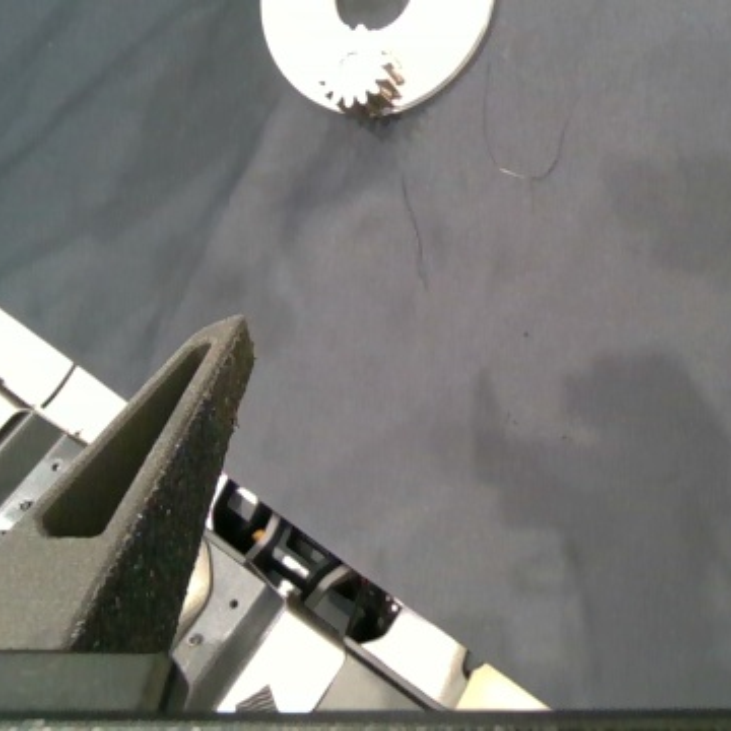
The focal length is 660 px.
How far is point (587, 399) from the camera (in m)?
0.345
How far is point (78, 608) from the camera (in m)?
0.069
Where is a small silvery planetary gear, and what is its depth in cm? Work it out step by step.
Position in the image: (360, 88)
Endpoints: (347, 112), (383, 50)
Size in pixels = sqrt((383 - 347)^2 + (112 - 50)^2) = 72 px
Real size ≈ 3.8 cm
Depth = focal length * real size / size in pixels = 660 * 3.8 / 72 = 34.8 cm
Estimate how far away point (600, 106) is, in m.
0.340
